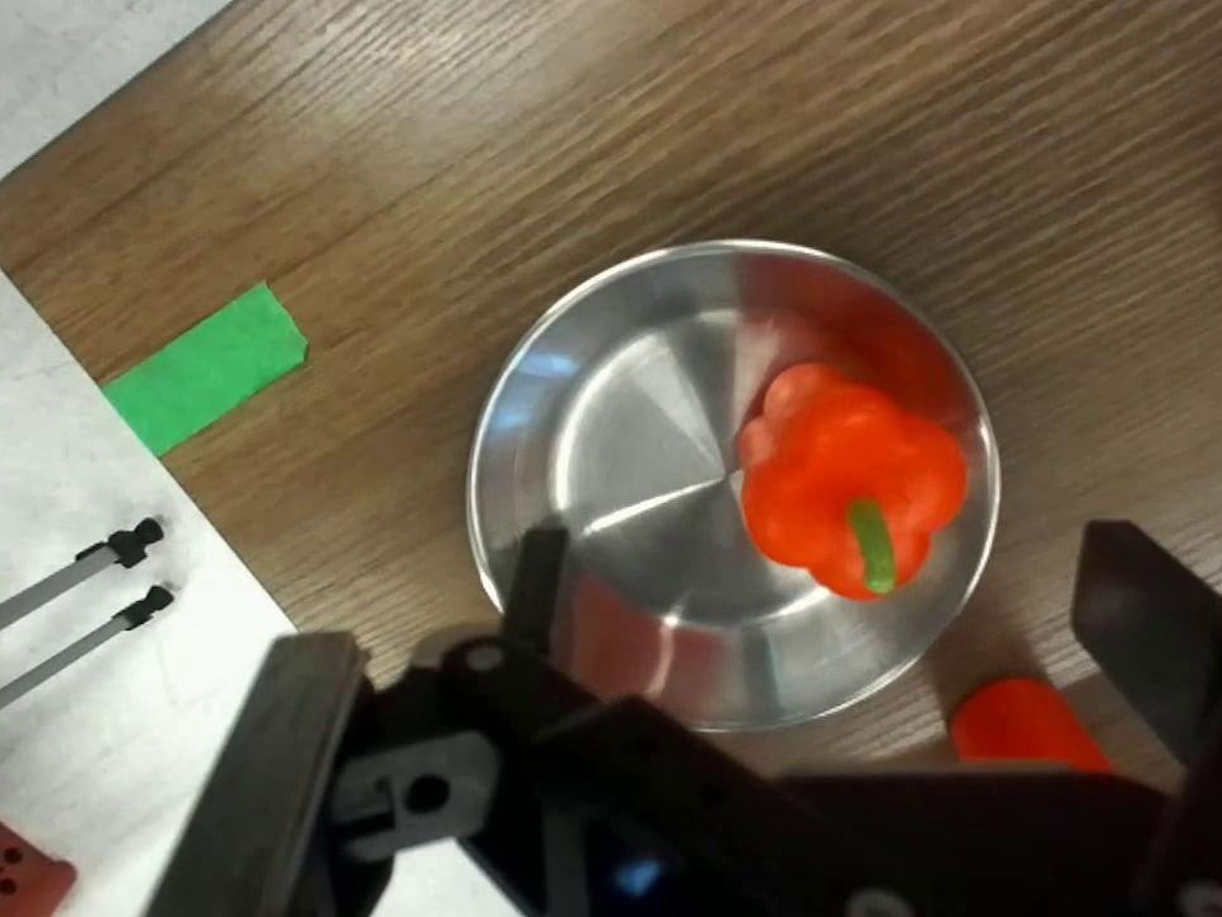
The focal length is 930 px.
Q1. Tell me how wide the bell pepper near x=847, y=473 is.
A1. 43 mm.

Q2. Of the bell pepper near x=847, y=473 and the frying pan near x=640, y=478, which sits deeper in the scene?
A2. The frying pan.

